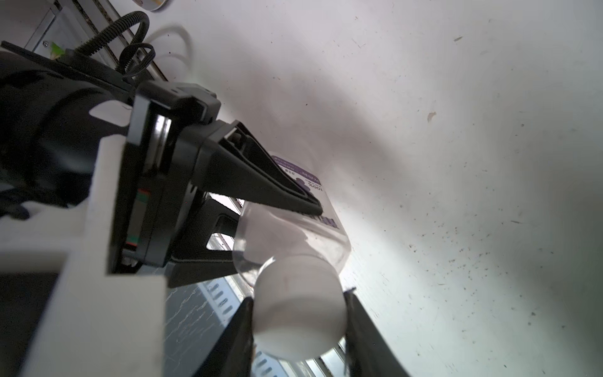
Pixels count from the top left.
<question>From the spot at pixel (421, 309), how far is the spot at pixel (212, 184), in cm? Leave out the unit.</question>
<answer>25.6</answer>
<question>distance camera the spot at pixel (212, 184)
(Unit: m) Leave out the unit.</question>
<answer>0.098</answer>
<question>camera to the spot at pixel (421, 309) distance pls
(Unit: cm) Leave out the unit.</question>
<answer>23.4</answer>
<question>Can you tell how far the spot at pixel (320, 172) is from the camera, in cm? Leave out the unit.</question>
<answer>25.9</answer>
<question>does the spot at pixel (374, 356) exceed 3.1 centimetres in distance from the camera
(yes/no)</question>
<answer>yes</answer>
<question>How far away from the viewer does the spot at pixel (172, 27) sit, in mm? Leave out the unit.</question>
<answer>308</answer>
